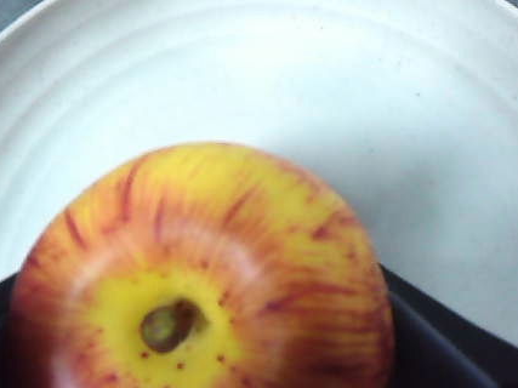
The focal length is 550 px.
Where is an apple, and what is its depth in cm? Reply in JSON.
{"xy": [200, 298], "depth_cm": 8.3}
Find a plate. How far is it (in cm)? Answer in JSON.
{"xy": [303, 56], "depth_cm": 16.9}
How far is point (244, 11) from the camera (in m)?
0.166
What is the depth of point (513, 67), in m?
0.150
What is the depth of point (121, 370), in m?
0.081
